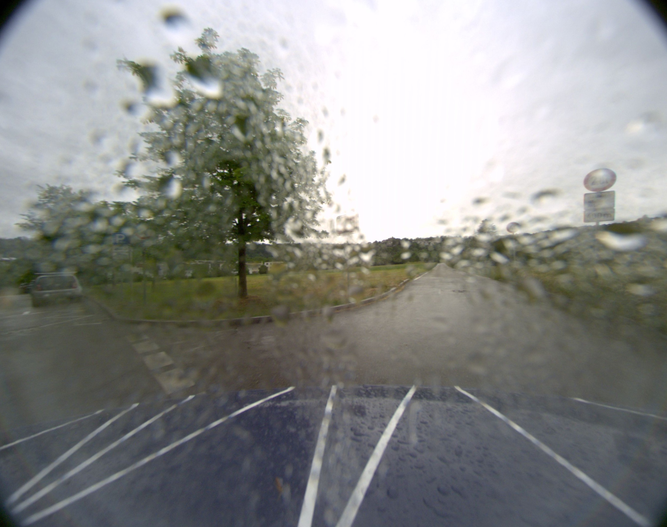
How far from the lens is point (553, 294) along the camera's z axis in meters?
7.44

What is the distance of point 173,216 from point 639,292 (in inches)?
400

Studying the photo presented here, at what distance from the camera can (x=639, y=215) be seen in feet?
19.1

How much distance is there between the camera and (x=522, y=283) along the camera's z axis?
10.2m

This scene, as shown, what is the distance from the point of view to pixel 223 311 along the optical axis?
7.72m

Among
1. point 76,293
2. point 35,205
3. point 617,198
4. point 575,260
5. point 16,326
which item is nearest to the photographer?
point 617,198

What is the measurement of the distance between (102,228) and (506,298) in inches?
998

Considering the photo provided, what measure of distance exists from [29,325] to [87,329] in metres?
2.94

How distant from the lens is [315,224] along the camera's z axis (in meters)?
9.08

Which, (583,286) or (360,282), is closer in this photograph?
(583,286)

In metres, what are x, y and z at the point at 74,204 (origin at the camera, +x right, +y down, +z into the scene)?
(-28.40, -6.46, 26.36)

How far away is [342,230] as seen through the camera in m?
8.04

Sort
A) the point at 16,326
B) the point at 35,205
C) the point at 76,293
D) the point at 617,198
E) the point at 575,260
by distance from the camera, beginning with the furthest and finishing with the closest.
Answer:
the point at 575,260 → the point at 35,205 → the point at 76,293 → the point at 16,326 → the point at 617,198

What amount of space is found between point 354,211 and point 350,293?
3.25m

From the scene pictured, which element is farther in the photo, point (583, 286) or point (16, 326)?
point (16, 326)

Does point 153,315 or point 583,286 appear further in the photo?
point 153,315

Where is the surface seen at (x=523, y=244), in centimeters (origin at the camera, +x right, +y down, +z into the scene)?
(5265, -521, 6584)

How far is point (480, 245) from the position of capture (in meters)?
70.6

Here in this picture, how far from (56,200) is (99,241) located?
11.8 metres

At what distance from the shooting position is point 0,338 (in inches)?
243

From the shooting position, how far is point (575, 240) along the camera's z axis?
6748cm

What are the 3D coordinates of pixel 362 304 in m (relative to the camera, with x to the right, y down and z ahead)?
(0.86, 1.26, 7.24)

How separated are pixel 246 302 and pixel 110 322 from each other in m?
3.96
